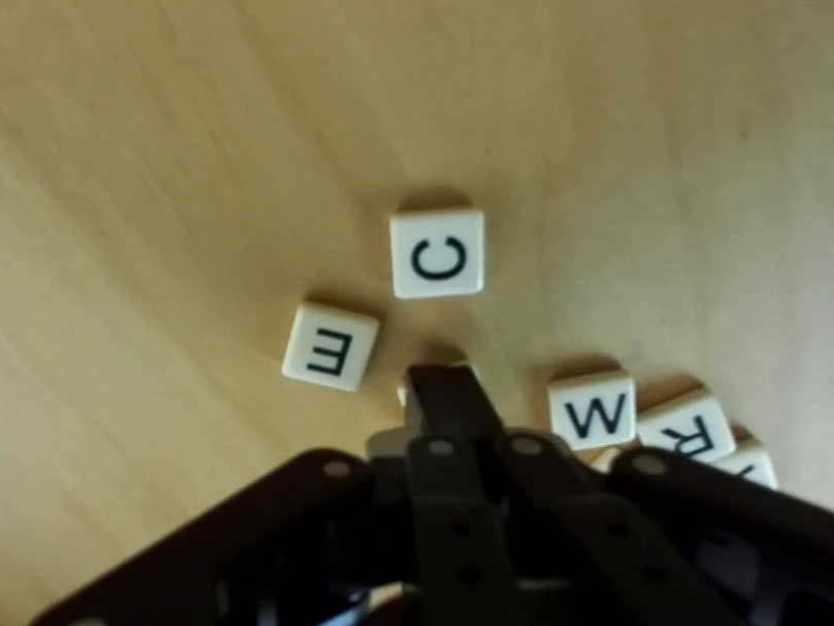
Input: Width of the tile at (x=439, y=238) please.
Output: 2 cm
